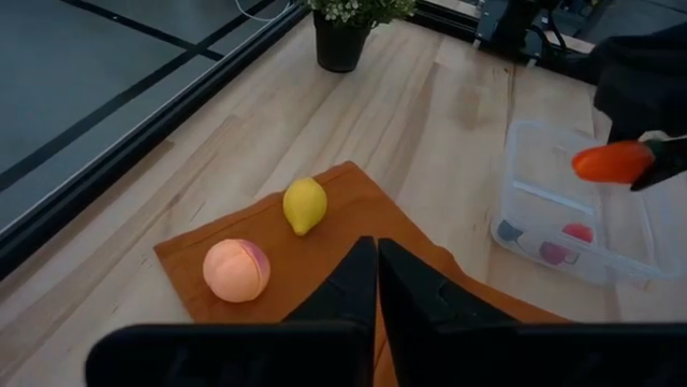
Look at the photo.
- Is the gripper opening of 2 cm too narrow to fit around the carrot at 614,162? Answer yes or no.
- Yes.
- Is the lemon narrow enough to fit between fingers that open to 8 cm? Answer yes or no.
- Yes.
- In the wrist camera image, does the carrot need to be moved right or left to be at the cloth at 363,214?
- Left.
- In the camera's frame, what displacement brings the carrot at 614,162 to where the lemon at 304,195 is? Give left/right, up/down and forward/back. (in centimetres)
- 28.5 cm left, 2.9 cm down, 2.0 cm forward.
